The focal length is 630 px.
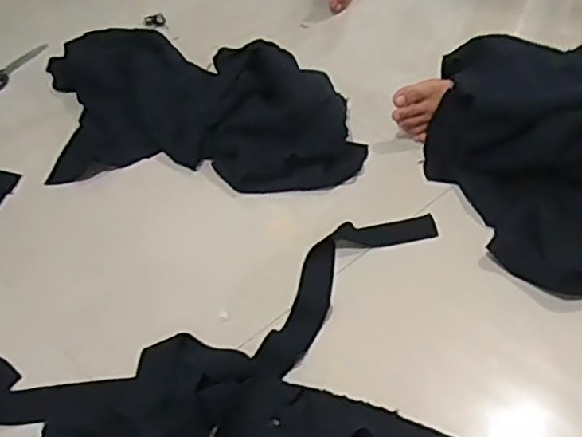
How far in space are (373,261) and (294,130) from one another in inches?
9.47

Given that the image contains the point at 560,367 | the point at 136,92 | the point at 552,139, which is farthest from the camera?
the point at 136,92

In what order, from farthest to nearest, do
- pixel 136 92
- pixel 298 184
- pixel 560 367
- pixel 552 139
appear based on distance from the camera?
1. pixel 136 92
2. pixel 298 184
3. pixel 552 139
4. pixel 560 367

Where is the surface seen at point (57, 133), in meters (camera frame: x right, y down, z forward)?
(-0.392, -0.143, 1.051)

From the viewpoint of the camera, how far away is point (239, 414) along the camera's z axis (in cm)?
64.1

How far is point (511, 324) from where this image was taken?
0.75 meters

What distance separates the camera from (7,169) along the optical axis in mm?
986

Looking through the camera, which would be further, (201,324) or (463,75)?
(463,75)

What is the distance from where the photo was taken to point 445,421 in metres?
0.66

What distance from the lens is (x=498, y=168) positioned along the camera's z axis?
0.91m

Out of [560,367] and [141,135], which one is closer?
[560,367]

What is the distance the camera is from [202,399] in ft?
2.12

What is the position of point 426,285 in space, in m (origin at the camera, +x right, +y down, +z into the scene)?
(0.173, 0.085, 0.798)

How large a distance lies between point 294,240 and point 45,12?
142.4 cm

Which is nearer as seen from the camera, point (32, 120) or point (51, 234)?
point (51, 234)

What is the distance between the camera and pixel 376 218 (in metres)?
0.89

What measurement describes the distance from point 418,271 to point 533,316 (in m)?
0.15

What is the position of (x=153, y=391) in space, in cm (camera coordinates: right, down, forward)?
(-14.6, 18.4, 66.2)

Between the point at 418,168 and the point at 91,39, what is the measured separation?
71.8cm

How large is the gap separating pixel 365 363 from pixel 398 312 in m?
0.09

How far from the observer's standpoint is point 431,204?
91.4cm

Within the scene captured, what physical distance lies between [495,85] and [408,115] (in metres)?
0.14

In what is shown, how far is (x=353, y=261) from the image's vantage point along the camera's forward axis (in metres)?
0.83
